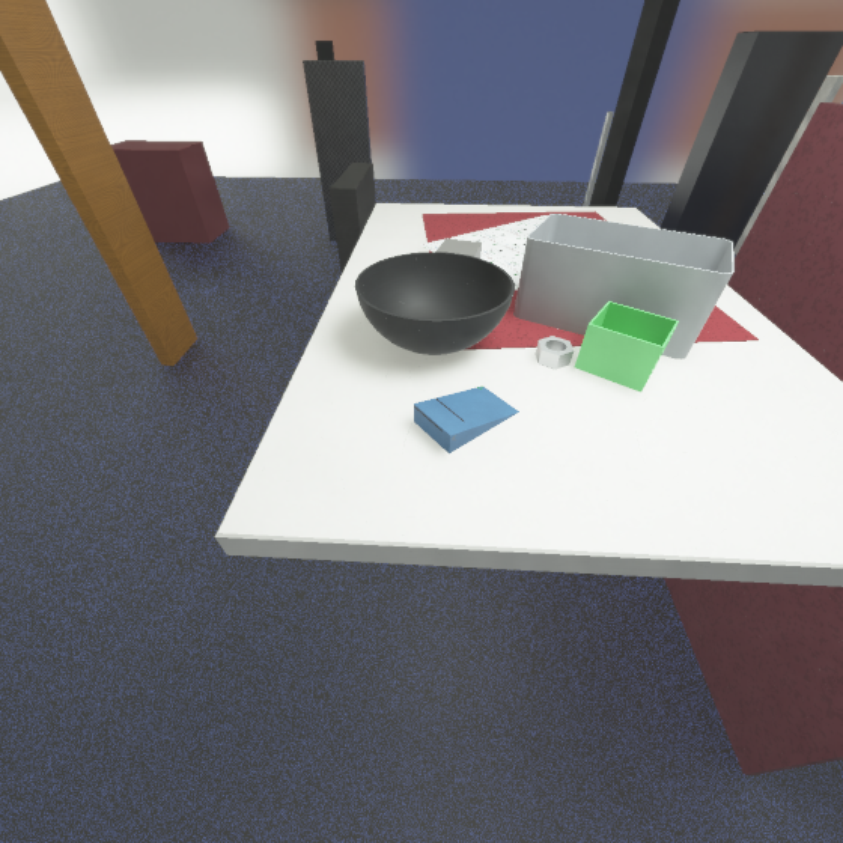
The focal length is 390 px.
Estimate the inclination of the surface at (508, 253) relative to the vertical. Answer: 90°
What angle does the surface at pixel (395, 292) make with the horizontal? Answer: 57°
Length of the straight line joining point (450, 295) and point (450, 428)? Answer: 22.0 cm
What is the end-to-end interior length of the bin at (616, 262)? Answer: 18.7 cm
